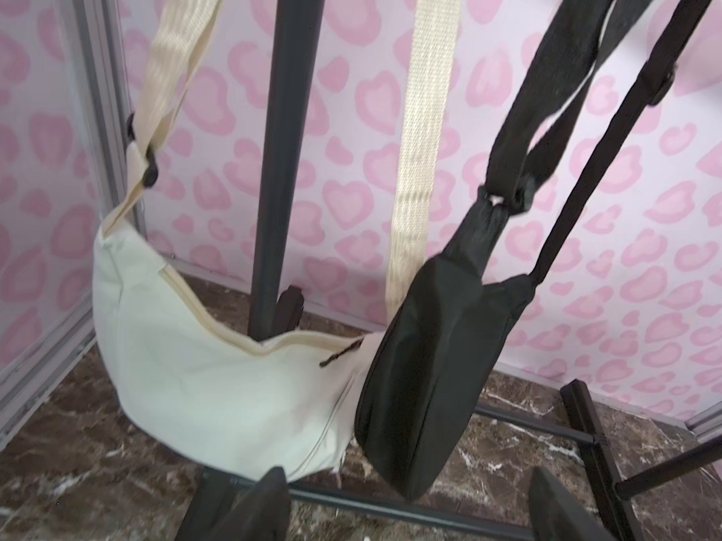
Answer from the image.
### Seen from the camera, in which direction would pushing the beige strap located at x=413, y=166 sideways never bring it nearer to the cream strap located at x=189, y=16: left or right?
right

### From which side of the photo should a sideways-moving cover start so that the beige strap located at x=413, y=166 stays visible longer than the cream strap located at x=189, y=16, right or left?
left

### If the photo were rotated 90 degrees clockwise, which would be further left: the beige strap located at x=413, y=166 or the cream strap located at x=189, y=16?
the beige strap

